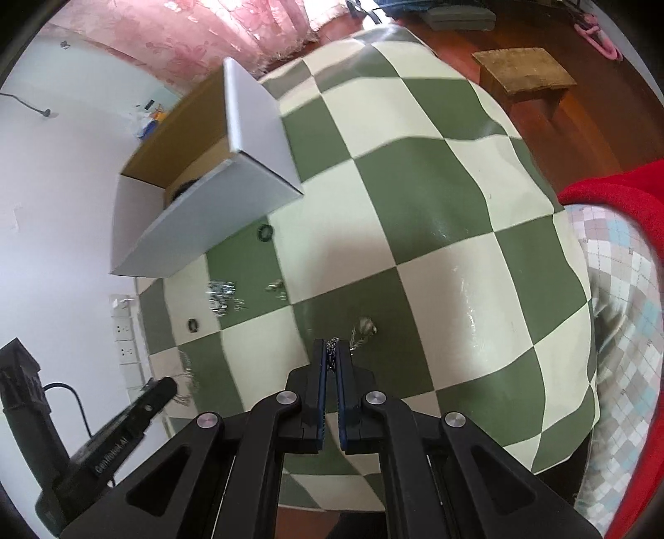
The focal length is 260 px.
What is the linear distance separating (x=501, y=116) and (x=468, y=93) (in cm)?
3.8

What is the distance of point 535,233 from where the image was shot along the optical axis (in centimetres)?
13.8

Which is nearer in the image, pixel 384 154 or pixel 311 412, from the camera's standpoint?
pixel 311 412

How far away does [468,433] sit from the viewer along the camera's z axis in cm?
5.3

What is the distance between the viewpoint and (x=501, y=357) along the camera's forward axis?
125 millimetres

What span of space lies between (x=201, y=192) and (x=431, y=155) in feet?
0.48

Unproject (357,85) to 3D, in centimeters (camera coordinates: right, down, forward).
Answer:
(2.3, -16.5, 16.8)

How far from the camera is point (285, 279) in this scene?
177 millimetres

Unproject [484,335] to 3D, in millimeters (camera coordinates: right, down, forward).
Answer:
(92, 32, 129)

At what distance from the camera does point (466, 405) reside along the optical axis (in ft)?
0.42

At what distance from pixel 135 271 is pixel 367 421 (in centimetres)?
23.2

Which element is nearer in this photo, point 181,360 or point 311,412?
point 311,412

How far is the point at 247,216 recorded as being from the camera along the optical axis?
178 millimetres

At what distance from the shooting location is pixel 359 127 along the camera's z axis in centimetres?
16.2

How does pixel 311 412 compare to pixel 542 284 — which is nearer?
pixel 311 412

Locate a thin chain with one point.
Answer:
[332, 348]

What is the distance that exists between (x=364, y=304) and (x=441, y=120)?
0.512 feet

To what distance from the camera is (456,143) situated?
0.505 feet
